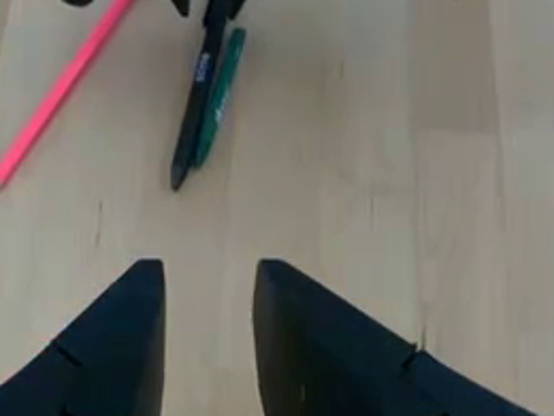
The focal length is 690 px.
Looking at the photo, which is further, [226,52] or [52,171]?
[226,52]

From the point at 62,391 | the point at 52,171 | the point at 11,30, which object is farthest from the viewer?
the point at 11,30

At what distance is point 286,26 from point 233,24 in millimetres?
31

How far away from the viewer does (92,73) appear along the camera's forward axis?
38.7 centimetres

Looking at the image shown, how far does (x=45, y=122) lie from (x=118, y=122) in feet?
0.135

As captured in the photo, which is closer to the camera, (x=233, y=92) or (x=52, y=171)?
(x=52, y=171)

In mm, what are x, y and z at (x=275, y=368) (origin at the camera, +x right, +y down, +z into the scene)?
(-1, 21, 94)

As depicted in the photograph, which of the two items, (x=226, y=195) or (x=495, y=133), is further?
(x=495, y=133)

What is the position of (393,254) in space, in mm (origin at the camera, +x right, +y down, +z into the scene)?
(57, 24, 371)

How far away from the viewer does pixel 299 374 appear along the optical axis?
0.085 m

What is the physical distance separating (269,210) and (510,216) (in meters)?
0.123

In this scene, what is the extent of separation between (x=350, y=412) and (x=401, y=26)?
1.222 feet

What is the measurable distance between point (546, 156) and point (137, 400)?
0.368 meters

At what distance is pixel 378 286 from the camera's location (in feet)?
1.195

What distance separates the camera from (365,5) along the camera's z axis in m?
0.418

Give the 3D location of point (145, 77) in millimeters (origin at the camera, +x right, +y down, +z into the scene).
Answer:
(-76, -75, 389)

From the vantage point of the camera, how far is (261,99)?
39.1cm

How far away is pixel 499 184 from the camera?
0.389 metres

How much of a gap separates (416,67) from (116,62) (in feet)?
0.562

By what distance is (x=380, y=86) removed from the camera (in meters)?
0.401

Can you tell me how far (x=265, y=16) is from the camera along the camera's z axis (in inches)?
16.12

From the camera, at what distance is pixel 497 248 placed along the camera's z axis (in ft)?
1.237

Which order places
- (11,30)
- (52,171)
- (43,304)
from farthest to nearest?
(11,30) → (52,171) → (43,304)
